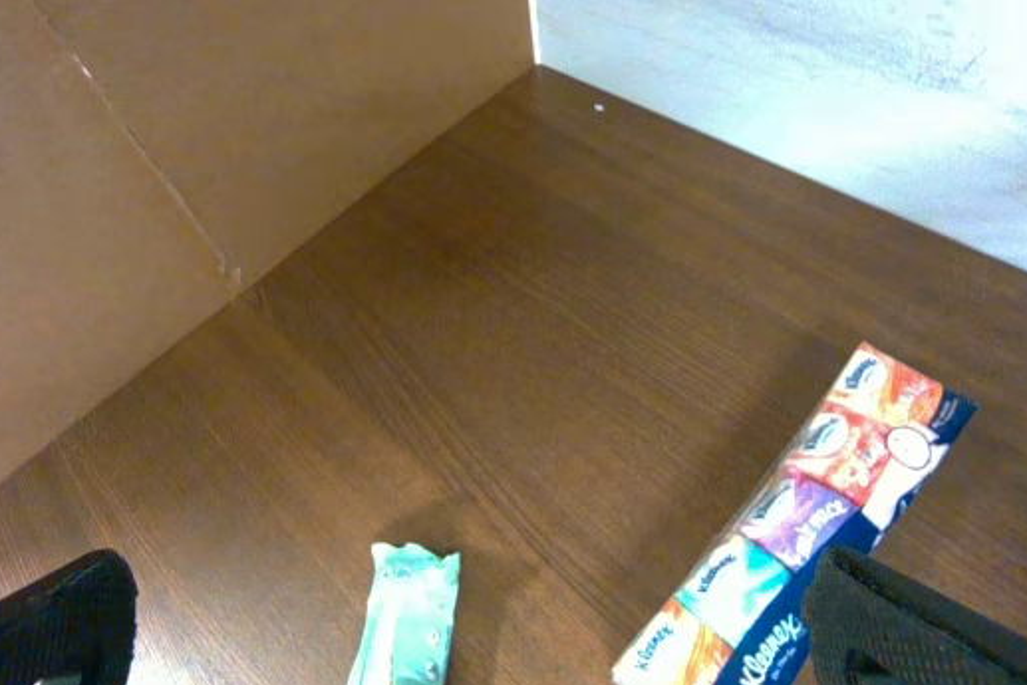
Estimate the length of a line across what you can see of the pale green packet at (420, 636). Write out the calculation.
Actual span ≈ 5.3 cm
Opposite edges: (366, 626), (450, 642)
Span in the image = √((450 - 366)² + (642 - 626)²) = 86 px
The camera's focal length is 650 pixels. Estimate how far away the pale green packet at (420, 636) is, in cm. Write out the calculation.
Distance = focal length × actual span / span in the image = 650 × 5.3 / 86 = 40.1 cm
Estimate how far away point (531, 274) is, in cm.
57.3
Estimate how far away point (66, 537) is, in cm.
50.5
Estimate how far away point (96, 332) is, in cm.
53.2
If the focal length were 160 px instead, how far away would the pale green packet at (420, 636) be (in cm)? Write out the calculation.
Distance = focal length × actual span / span in the image = 160 × 5.3 / 86 = 9.9 cm
